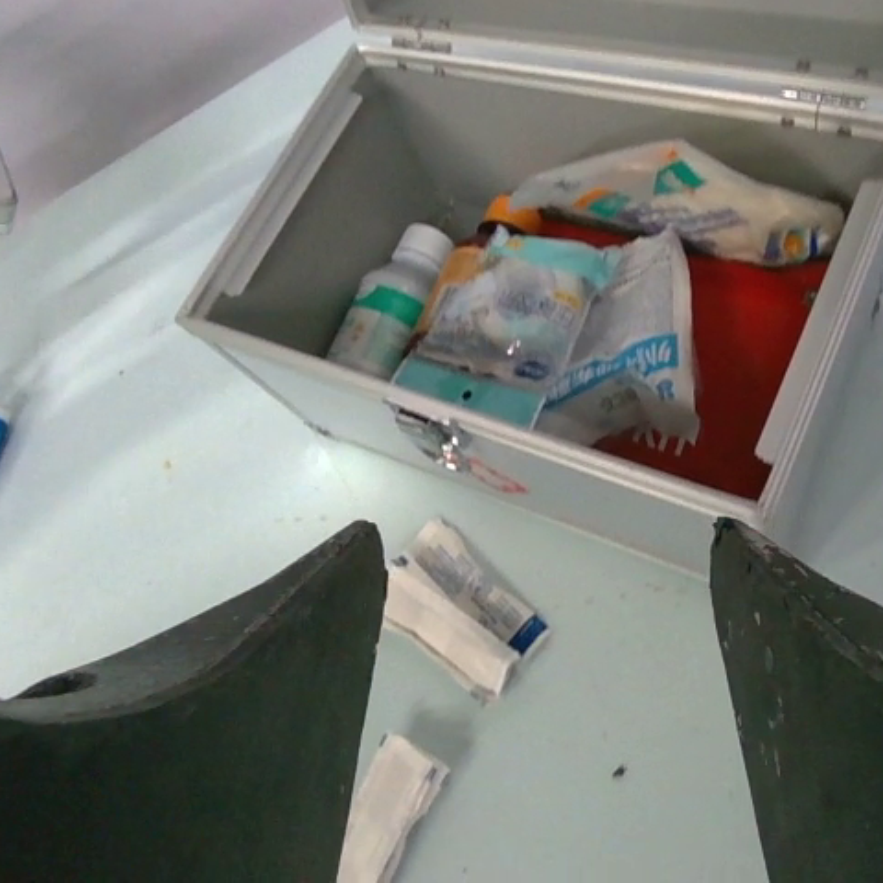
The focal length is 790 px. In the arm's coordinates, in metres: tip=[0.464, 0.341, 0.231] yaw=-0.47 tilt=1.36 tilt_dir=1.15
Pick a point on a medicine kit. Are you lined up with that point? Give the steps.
Medicine kit: pixel (486, 91)
Spot straight below the gripper: (662, 705)
Gap right in the picture ≈ -0.053 m
Gap up in the picture ≈ 0.251 m
Picture right, in the arm's axes = (cos(yaw), sin(yaw)) = (cos(-0.47), sin(-0.47)) = (0.892, -0.453)
Picture up, in the arm's axes = (-sin(yaw), cos(yaw)) = (0.453, 0.892)
Move = gap right · picture right + gap up · picture up = -0.053 · (0.892, -0.453) + 0.251 · (0.453, 0.892) = (0.066, 0.248) m
Target = tip + move = (0.464, 0.341) + (0.066, 0.248) = (0.530, 0.589) m
Length of the move = √(0.066² + 0.248²) = 0.257 m
Lined up (within 0.02 m)? 0.257 ≥ 0.02, so no
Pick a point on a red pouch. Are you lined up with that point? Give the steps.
Red pouch: pixel (751, 298)
Spot straight below the gripper: (662, 705)
Gap right in the picture ≈ 0.054 m
Gap up in the picture ≈ 0.156 m
Picture right, in the arm's axes = (cos(yaw), sin(yaw)) = (cos(-0.47), sin(-0.47)) = (0.892, -0.453)
Picture up, in the arm's axes = (-sin(yaw), cos(yaw)) = (0.453, 0.892)
Move = gap right · picture right + gap up · picture up = 0.054 · (0.892, -0.453) + 0.156 · (0.453, 0.892) = (0.119, 0.115) m
Target = tip + move = (0.464, 0.341) + (0.119, 0.115) = (0.583, 0.456) m
Length of the move = √(0.119² + 0.115²) = 0.165 m
Lined up (within 0.02 m)? 0.165 ≥ 0.02, so no
